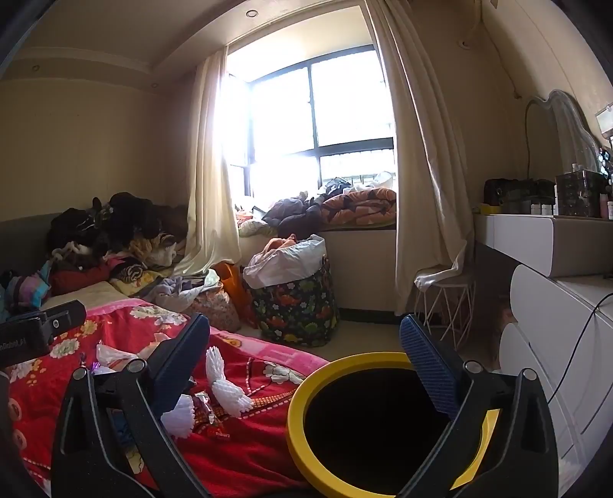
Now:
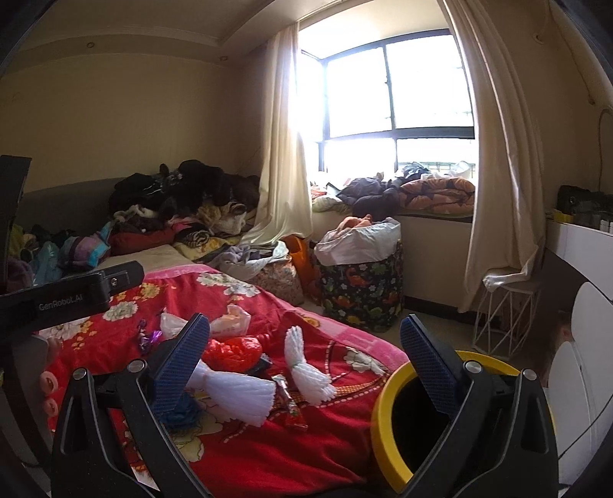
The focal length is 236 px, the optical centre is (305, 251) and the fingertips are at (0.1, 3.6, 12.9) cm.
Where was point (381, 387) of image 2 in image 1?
[293, 395]
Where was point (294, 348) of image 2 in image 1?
[212, 366]
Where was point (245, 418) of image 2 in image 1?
[173, 431]
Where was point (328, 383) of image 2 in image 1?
[243, 395]
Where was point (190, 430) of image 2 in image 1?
[131, 446]
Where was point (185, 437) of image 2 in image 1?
[129, 453]
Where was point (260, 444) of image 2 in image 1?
[189, 454]
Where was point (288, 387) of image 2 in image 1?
[210, 403]
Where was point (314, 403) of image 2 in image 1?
[235, 415]
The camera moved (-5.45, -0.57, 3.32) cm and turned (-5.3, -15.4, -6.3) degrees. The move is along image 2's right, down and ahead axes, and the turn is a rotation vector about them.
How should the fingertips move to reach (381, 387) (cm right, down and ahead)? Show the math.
In image 1: (293, 395)
Lens distortion: too large to triangulate
Depth ≈ 29.4 cm
Right of the camera ≈ 11.3 cm
Down from the camera ≈ 20.2 cm
From the fingertips = (right, down, depth) - fingertips = (11.3, 20.2, 29.4) - (0.1, 3.6, 12.9) = (11.2, 16.6, 16.5) cm
Is that point where the fingertips would close? no
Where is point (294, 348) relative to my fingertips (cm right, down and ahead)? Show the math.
In image 1: (212, 366)
Lens distortion: too large to triangulate
Depth ≈ 32.3 cm
Right of the camera ≈ -1.5 cm
Down from the camera ≈ 14.2 cm
From the fingertips = (right, down, depth) - fingertips = (-1.5, 14.2, 32.3) - (0.1, 3.6, 12.9) = (-1.6, 10.6, 19.4) cm
Is that point where the fingertips would close? no
